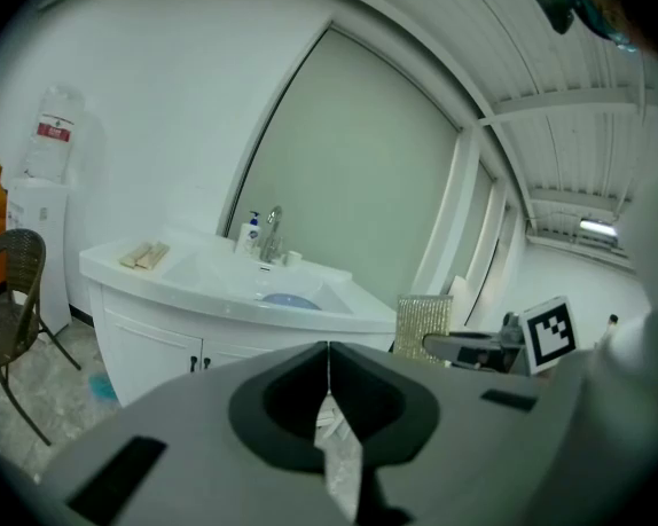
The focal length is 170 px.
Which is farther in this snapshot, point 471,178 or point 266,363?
point 471,178

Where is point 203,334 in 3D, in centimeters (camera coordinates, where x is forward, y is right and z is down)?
(35.1, -30.5, 17.5)

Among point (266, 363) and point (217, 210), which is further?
point (217, 210)

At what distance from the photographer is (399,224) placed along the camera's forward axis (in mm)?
1280

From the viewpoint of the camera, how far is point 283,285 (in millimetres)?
775

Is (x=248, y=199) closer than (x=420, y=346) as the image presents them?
No

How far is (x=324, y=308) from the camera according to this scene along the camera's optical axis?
29.10 inches

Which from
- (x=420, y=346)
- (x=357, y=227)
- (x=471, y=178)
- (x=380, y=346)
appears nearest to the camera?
(x=420, y=346)

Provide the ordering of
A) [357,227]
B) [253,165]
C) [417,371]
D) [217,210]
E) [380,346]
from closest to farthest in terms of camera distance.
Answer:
[417,371] < [380,346] < [217,210] < [253,165] < [357,227]

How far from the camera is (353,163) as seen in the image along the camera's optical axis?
101.2cm

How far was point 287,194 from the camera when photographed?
3.014ft

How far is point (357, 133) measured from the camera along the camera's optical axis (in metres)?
0.960

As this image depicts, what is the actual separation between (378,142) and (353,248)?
77.5 cm

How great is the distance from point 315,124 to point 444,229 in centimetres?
134.4

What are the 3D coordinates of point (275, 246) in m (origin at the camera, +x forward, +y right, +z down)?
(0.750, -0.238, -0.071)

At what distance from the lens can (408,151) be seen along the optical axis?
1.143 m

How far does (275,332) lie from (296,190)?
0.789 m

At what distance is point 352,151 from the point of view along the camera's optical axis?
3.239 ft

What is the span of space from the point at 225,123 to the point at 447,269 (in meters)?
1.918

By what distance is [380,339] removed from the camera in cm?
58.1

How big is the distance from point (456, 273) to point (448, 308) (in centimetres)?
217.1

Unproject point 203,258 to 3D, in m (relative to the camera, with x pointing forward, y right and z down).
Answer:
(0.601, -0.500, -0.016)

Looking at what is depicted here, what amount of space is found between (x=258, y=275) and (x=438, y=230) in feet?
5.032
